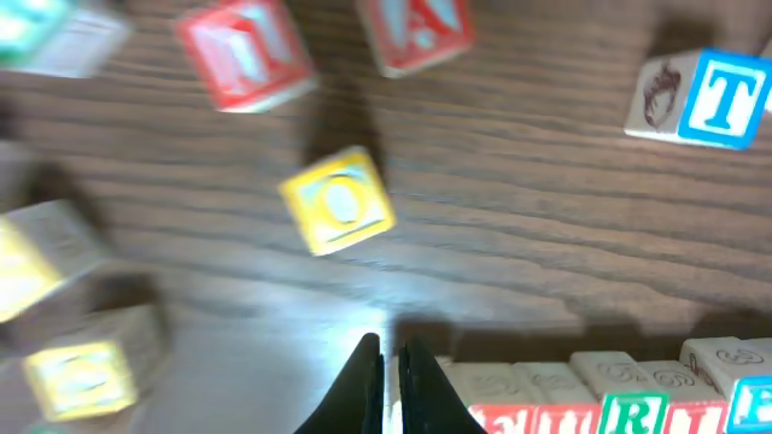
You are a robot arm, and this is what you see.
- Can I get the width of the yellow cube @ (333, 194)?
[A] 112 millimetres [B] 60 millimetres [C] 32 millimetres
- [C] 32 millimetres
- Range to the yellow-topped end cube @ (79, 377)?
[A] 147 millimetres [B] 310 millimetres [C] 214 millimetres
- [A] 147 millimetres
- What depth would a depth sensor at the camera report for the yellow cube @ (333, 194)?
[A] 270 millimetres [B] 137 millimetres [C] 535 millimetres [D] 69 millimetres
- [B] 137 millimetres
